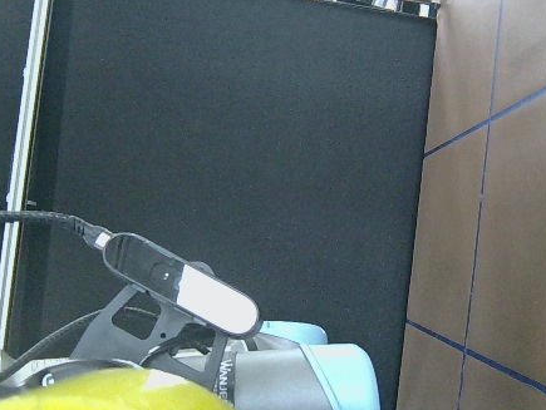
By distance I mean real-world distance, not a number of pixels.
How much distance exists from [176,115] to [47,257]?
0.44 meters

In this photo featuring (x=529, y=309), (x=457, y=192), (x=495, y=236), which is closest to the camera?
(x=529, y=309)

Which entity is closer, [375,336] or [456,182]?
[456,182]

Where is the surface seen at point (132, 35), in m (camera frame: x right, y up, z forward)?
(-0.329, 0.398, 1.419)

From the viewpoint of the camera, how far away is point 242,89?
1415 mm

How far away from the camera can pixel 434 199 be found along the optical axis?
1.25 metres

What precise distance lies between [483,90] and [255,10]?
0.63 m

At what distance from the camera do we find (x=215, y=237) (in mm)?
1393

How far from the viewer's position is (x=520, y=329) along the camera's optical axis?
2.525ft

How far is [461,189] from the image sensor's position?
1089 mm

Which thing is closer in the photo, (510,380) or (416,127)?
(510,380)

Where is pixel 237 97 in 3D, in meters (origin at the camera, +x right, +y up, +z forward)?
(-0.083, 0.257, 1.414)

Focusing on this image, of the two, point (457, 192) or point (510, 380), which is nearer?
point (510, 380)

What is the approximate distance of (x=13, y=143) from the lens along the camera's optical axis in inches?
54.15

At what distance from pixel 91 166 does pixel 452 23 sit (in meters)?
0.89

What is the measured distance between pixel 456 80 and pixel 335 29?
14.18 inches

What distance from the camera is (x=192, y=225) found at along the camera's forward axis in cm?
139.4

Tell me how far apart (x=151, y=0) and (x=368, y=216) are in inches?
28.63

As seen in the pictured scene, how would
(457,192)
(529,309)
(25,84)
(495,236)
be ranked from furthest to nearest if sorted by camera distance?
(25,84) > (457,192) > (495,236) > (529,309)

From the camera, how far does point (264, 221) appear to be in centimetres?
139.6

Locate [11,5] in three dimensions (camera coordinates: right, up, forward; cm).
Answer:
(-59.6, 45.6, 139.8)

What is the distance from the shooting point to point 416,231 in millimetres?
1369

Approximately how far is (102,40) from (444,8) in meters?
0.81
